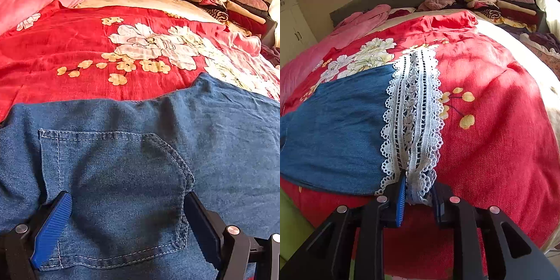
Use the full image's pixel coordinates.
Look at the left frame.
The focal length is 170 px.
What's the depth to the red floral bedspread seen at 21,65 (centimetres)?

approximately 19.5 centimetres

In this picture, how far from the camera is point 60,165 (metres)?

approximately 0.111 metres

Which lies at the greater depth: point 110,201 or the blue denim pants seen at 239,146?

the blue denim pants seen at 239,146

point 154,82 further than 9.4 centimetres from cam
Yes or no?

yes

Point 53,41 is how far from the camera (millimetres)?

approximately 227 millimetres

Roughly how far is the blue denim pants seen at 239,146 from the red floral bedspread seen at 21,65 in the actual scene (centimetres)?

approximately 30.8 centimetres

